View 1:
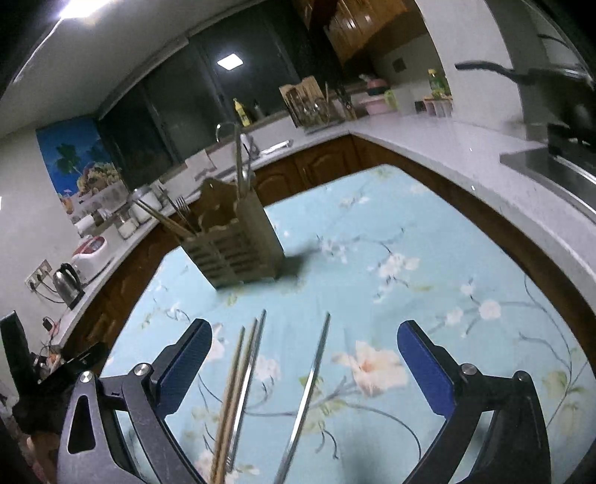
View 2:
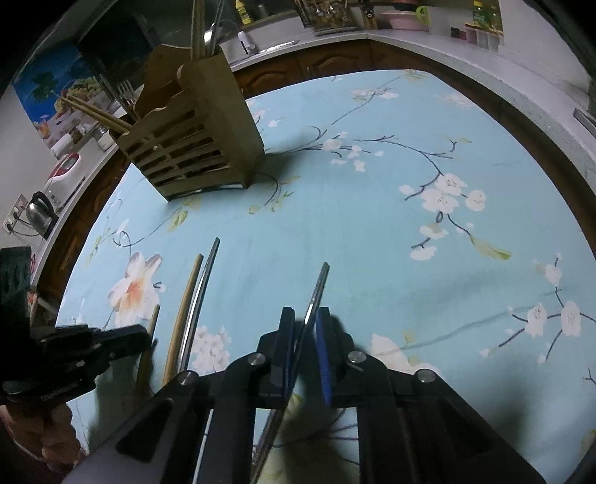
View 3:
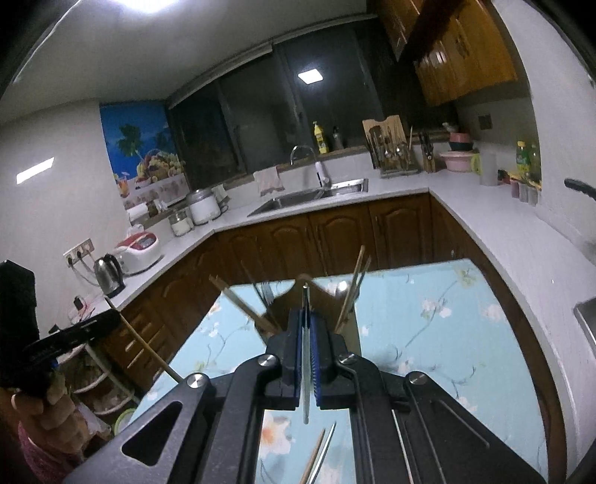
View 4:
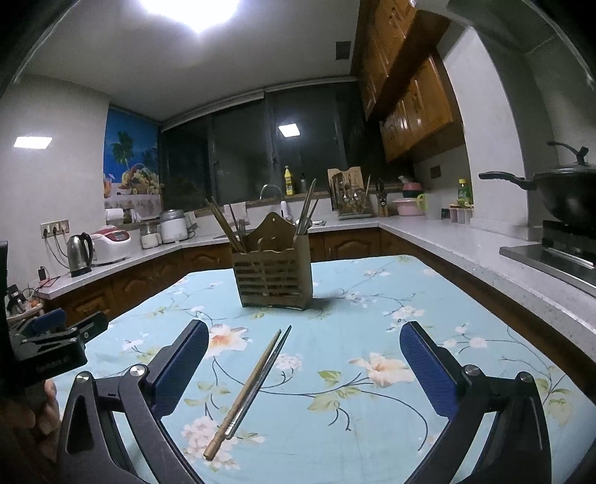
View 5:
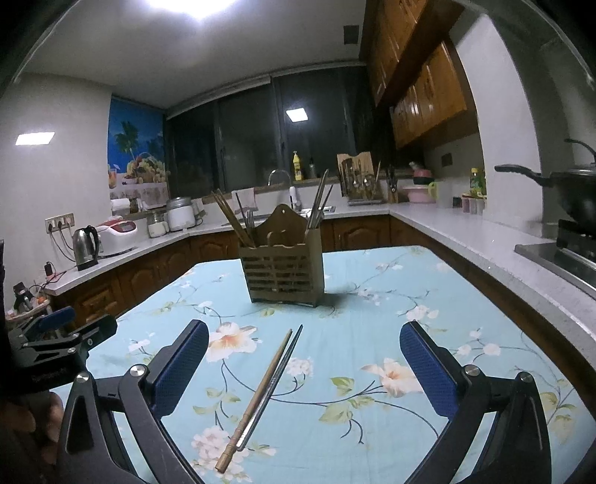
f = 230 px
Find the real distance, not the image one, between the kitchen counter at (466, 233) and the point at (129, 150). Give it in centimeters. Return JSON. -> {"estimate_cm": 257.0}
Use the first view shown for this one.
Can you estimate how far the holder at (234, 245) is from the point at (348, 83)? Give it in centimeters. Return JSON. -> {"estimate_cm": 186.3}
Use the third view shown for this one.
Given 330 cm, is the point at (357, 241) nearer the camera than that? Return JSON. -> {"estimate": true}
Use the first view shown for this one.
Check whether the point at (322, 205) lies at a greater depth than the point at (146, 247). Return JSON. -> {"estimate": false}
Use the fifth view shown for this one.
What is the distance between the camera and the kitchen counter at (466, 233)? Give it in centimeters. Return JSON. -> {"estimate_cm": 55.4}
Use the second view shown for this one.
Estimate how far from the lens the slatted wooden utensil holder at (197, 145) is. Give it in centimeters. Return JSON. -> {"estimate_cm": 18.3}
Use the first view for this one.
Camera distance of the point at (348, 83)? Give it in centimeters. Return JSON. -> {"estimate_cm": 147.2}
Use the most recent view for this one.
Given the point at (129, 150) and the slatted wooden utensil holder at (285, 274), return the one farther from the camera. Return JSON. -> {"estimate": "point at (129, 150)"}
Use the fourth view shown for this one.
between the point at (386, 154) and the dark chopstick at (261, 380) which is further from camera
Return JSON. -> {"estimate": "point at (386, 154)"}
